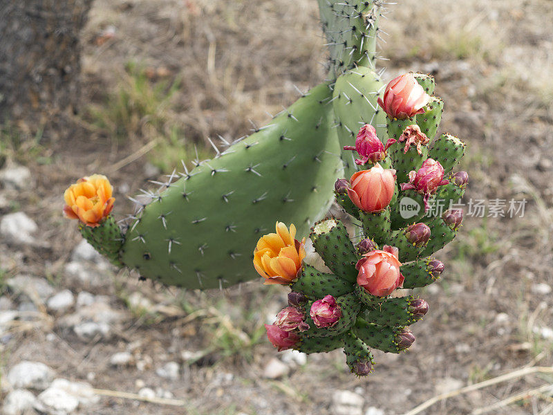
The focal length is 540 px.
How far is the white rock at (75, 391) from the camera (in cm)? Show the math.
Endpoints: (56, 379), (98, 401)
Actual size ~ 18.9 cm
Apparent size = sqrt((98 - 56)**2 + (401 - 379)**2) = 47 px
Distance from the camera = focal length * actual size / apparent size = 540 * 18.9 / 47 = 217.1 cm
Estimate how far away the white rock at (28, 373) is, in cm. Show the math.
Endpoints: (8, 373), (54, 377)
Actual size ~ 18.4 cm
Apparent size = sqrt((54 - 8)**2 + (377 - 373)**2) = 46 px
Distance from the camera = focal length * actual size / apparent size = 540 * 18.4 / 46 = 216.0 cm
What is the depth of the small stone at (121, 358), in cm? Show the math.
Endpoints: (109, 360), (133, 358)
Actual size ~ 10.3 cm
Apparent size = sqrt((133 - 109)**2 + (360 - 358)**2) = 24 px
Distance from the camera = focal length * actual size / apparent size = 540 * 10.3 / 24 = 231.8 cm
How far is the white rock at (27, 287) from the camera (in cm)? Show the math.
Endpoints: (8, 278), (48, 298)
Actual size ~ 20.8 cm
Apparent size = sqrt((48 - 8)**2 + (298 - 278)**2) = 45 px
Distance from the camera = focal length * actual size / apparent size = 540 * 20.8 / 45 = 249.6 cm
